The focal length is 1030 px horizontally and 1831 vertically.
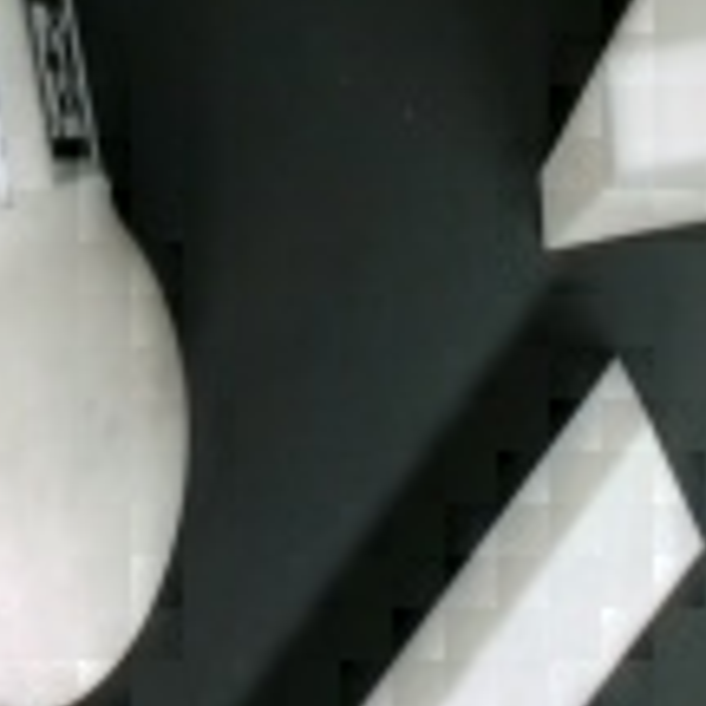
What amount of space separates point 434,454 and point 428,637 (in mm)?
24

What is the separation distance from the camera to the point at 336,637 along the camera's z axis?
0.251m

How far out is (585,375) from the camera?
0.241 m

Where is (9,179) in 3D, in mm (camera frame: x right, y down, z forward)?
(-62, -18, 194)

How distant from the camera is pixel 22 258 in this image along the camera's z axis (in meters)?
0.193

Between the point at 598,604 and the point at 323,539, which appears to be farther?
the point at 323,539

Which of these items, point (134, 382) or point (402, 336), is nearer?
point (134, 382)

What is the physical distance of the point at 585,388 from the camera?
9.49 inches

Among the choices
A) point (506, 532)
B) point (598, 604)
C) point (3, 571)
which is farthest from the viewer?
point (506, 532)

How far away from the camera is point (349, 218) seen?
237 millimetres

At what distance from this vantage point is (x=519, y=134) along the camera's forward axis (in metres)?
0.233

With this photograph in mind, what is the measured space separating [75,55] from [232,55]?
1.31 inches

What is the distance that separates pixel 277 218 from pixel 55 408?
64mm

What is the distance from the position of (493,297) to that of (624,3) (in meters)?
0.048

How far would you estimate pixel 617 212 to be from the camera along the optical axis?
0.191 metres

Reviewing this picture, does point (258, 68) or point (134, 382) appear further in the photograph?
point (258, 68)

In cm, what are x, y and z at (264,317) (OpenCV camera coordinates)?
(-2.0, -0.5, 24.1)

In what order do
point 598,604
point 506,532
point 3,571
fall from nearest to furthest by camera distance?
point 3,571 → point 598,604 → point 506,532

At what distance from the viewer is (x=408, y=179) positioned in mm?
236

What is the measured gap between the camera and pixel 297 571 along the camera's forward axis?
249 millimetres

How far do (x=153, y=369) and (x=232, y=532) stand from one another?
0.051m

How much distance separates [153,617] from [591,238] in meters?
0.114

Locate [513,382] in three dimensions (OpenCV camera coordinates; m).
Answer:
(0.038, 0.004, 0.241)
